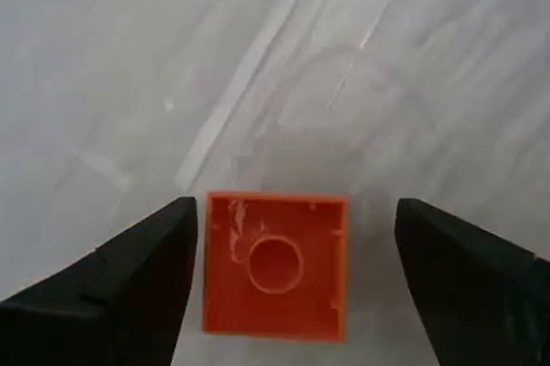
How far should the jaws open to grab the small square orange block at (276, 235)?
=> Approximately 31 mm
